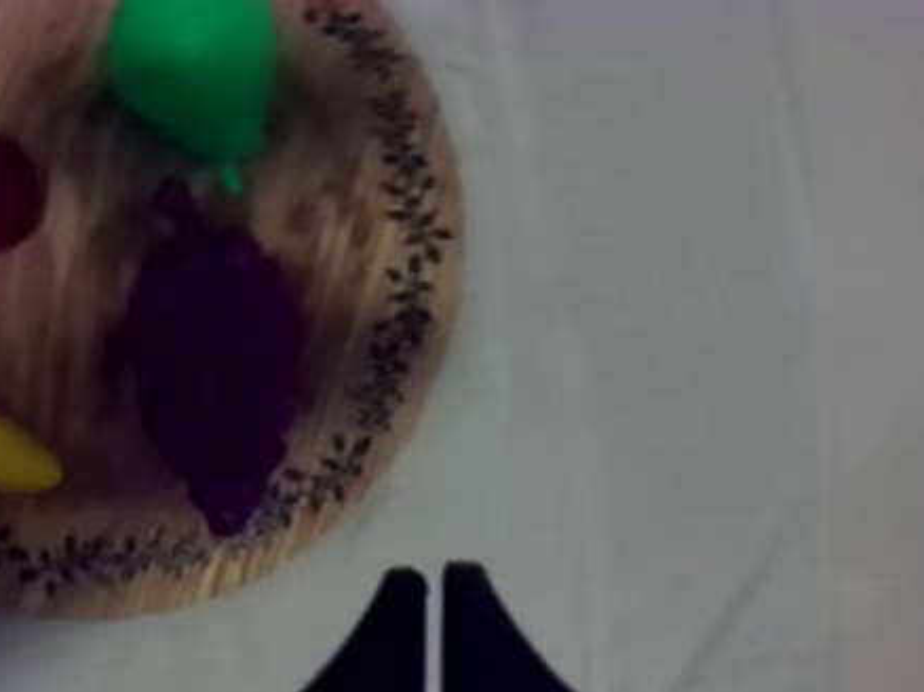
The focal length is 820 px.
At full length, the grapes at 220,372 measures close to 8.9 cm.
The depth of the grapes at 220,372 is 27.1 cm.
